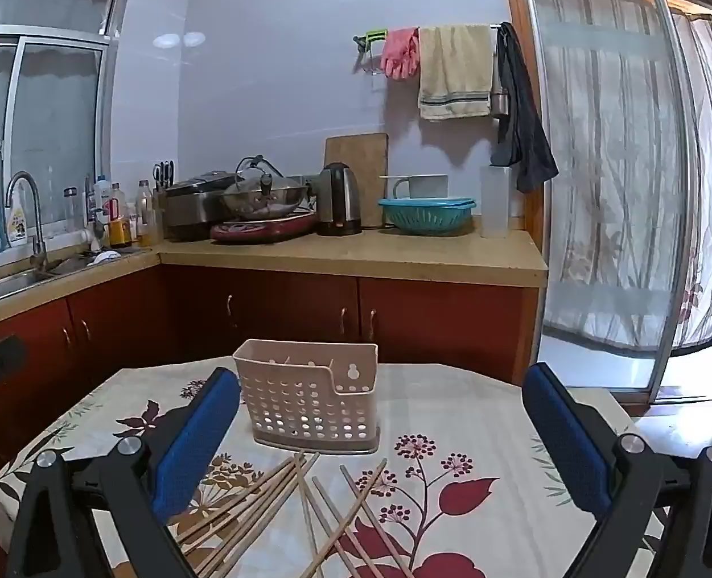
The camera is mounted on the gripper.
Input: Distance from pixel (x=403, y=511) to pixel (x=223, y=224)? [cm] Roughly is fine.
Output: 101 cm.
Input: does the camera sit more than 100 cm from pixel (x=493, y=371)
Output: No.
Input: Which lies at the greater depth: pixel (x=275, y=270) or pixel (x=223, y=224)?
Output: Pixel (x=223, y=224).
Input: Estimate, in the real 3D scene, the distance from pixel (x=244, y=222) to pixel (x=493, y=371). [cm] Roughly is fine.
Output: 84 cm.
Input: For this image, determine the depth of pixel (x=268, y=446). [cm] Roughly is fine.
Output: 46 cm.
Input: Please tell me the depth of pixel (x=403, y=511) as seen from the camera. [cm] Roughly is fine.
Output: 34 cm.
Input: Tell me how far into the scene pixel (x=484, y=319) sits, measured from the camera. [cm] Roughly is fine.
Output: 69 cm.
